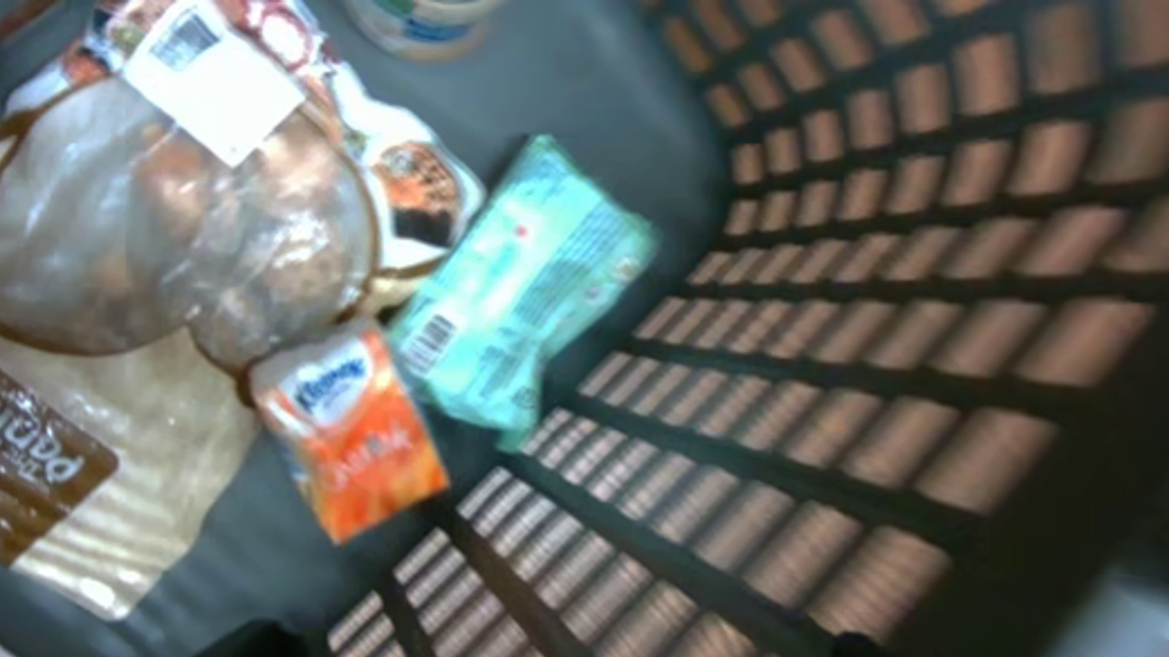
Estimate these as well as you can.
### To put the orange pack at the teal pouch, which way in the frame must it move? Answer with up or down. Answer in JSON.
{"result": "up"}

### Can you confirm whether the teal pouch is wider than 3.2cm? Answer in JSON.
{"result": true}

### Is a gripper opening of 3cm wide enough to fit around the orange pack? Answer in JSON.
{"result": false}

